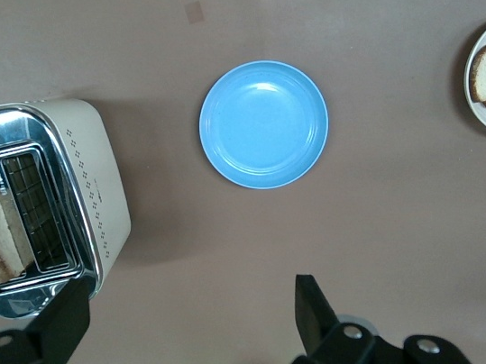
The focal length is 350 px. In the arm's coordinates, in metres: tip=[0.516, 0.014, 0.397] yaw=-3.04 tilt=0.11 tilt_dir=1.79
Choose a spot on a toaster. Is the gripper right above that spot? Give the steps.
Toaster: pixel (101, 193)
Going straight down, the gripper lands at: (206, 142)
Error right in the picture ≈ -0.137 m
Error up in the picture ≈ -0.046 m
Picture right, in the arm's axes = (cos(yaw), sin(yaw)) = (cos(-3.04), sin(-3.04)) = (-0.995, -0.101)
Picture up, in the arm's axes = (-sin(yaw), cos(yaw)) = (0.101, -0.995)
Move = error right × picture right + error up × picture up = -0.137 × (-0.995, -0.101) + (-0.046) × (0.101, -0.995) = (0.132, 0.060) m
New position = tip + move = (0.516, 0.014) + (0.132, 0.060) = (0.648, 0.074) m
Distance to move = √(0.132² + 0.060²) = 0.145 m
Lined up (within 0.02 m)? 0.145 ≥ 0.02, so no
